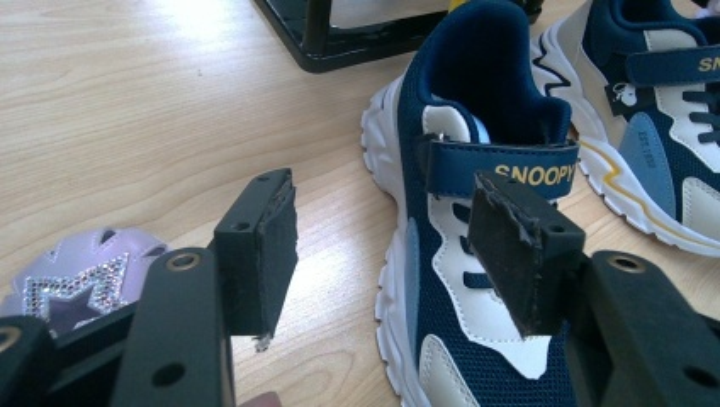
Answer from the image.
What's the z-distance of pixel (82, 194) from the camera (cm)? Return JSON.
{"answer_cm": 19.4}

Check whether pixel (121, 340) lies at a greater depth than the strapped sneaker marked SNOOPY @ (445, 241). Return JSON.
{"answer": false}

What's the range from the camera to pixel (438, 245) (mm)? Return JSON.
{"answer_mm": 154}

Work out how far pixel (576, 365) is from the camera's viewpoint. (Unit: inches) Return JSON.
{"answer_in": 2.8}

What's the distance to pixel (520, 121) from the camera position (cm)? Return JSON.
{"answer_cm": 18.5}

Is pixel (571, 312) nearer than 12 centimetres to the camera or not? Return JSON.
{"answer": true}

